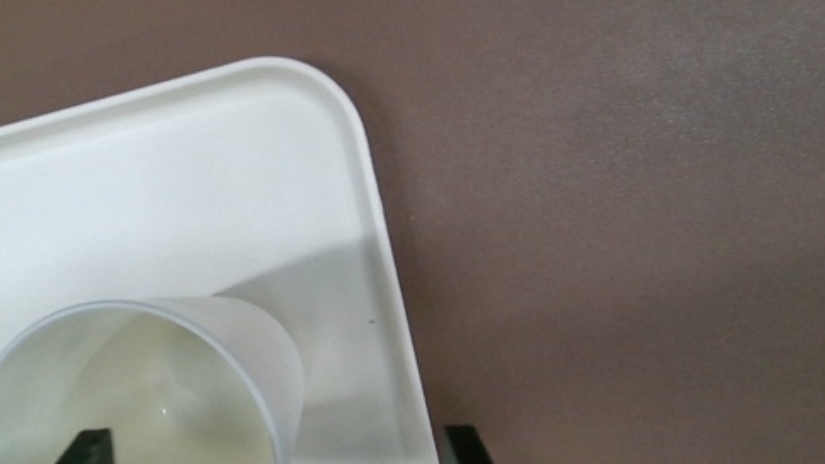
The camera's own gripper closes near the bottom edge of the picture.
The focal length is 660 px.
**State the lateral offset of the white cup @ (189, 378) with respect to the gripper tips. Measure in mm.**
left: 33 millimetres

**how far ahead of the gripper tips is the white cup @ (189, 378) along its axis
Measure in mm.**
59 millimetres

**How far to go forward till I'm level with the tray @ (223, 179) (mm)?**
70 millimetres

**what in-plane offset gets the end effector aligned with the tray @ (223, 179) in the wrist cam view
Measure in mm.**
left: 22 millimetres / up: 61 millimetres

